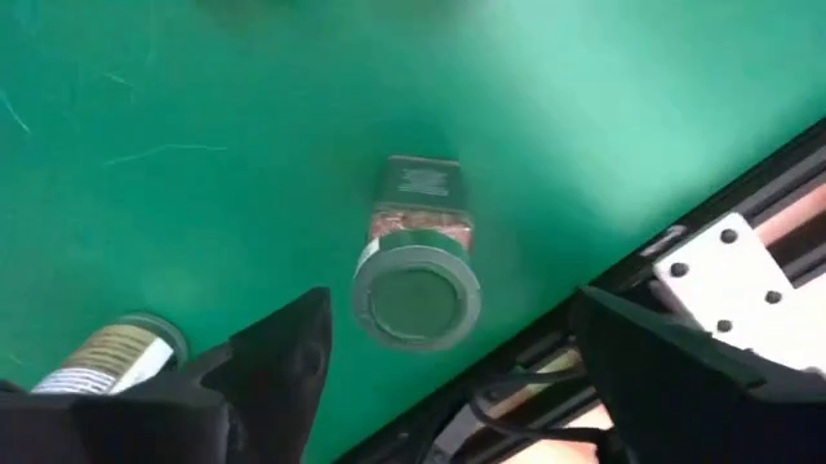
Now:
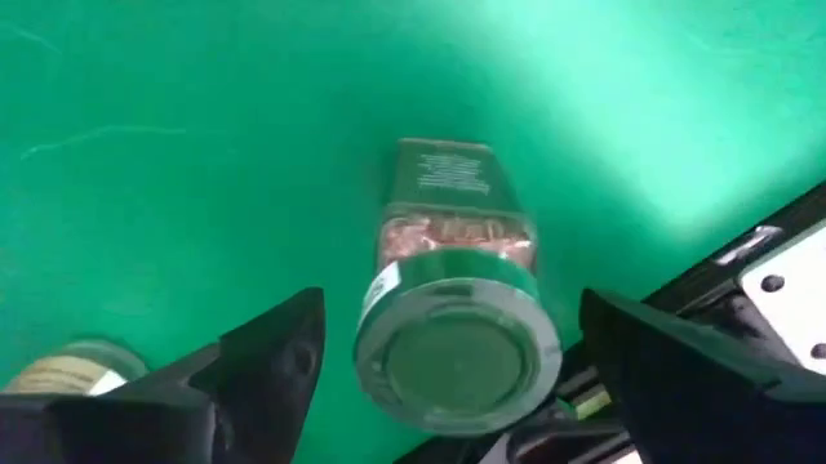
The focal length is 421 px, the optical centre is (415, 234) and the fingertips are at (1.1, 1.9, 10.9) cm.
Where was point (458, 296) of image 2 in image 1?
[414, 255]
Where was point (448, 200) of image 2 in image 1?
[418, 201]
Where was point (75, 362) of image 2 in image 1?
[131, 329]
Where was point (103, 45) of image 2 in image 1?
[169, 84]
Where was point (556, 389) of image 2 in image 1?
[515, 358]
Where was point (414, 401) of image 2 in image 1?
[389, 327]
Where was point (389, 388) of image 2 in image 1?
[372, 316]
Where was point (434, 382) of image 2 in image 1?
[400, 314]
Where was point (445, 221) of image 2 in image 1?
[414, 214]
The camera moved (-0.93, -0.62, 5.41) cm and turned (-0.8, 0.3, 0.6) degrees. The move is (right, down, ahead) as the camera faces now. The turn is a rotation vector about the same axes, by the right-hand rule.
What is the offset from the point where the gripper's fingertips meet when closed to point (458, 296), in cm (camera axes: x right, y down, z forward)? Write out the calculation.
In image 1: (414, 255)
Lens distortion: small
With the camera's turn undone = (414, 255) rotated by (0.8, -0.3, -0.6) degrees = (412, 249)
Disparity in y = 249 - 296 = -47 px
Pixels from centre = 249 - 234 = 15 px
Depth = (focal length · move down - pixels from centre · move ahead) / disparity = (421 · (-0.62) - 15 · 5.41) / (-47) = (-261.02 - 81.15) / (-47) = -342.17 / (-47) = 7.3 cm
Right of the camera = (x - centre x) · depth / focal length = (458 - 415) · 7.3 / 421 = 0.7 cm
Down from the camera = (y - centre y) · depth / focal length = (296 - 234) · 7.3 / 421 = 1.1 cm
From the fingertips = (right, down, depth) - fingertips = (0.7, 1.1, 7.3) - (1.1, 1.9, 10.9) = (-0.4, -0.8, -3.6) cm
Between the fingers? no
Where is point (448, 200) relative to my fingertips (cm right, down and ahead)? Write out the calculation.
In image 1: (418, 201)
Lens distortion: small
With the camera's turn undone = (418, 201) rotated by (0.8, -0.3, -0.6) degrees = (415, 195)
Disparity in x = 415 - 448 = -33 px
Pixels from centre = 415 - 415 = 0 px
Depth = (focal length · move right - pixels from centre · move ahead) / disparity = (421 · (-0.93) - 0 · 5.41) / (-33) = (-391.53 - 0) / (-33) = -391.53 / (-33) = 11.9 cm
Right of the camera = (x - centre x) · depth / focal length = (448 - 415) · 11.9 / 421 = 0.9 cm
Down from the camera = (y - centre y) · depth / focal length = (200 - 234) · 11.9 / 421 = -1.0 cm
From the fingertips = (right, down, depth) - fingertips = (0.9, -1.0, 11.9) - (1.1, 1.9, 10.9) = (-0.2, -2.9, 1.0) cm
Between the fingers? no
